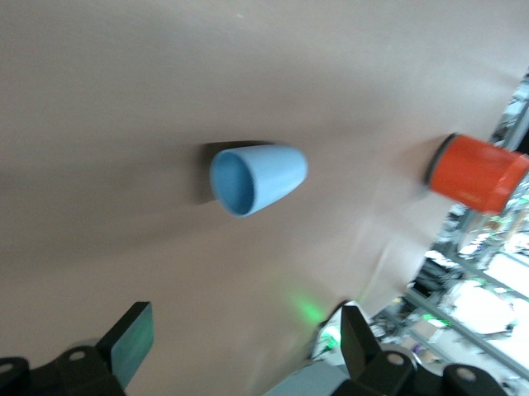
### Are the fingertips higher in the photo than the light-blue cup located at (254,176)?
No

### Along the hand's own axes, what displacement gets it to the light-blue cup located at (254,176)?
Left 3mm, up 73mm and forward 178mm

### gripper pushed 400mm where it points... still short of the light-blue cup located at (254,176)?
No

